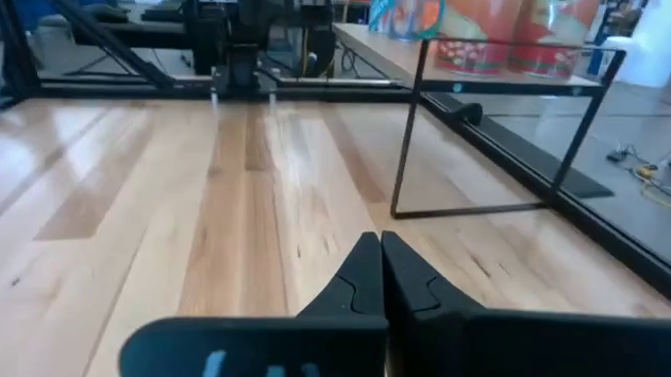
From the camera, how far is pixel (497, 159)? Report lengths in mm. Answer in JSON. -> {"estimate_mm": 501}
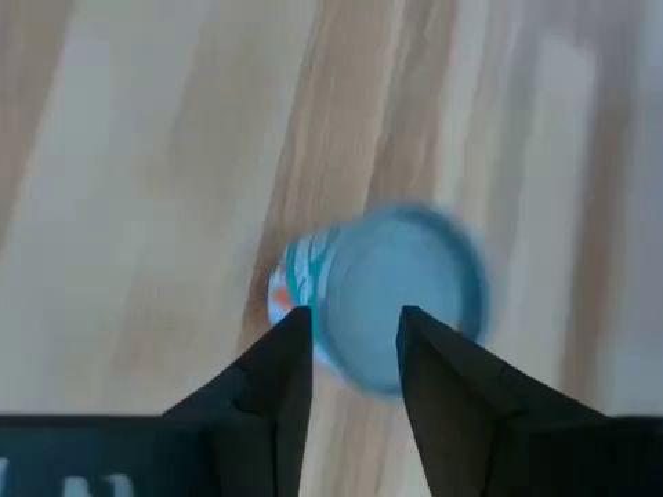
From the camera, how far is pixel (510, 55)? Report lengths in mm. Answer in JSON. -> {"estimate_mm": 197}
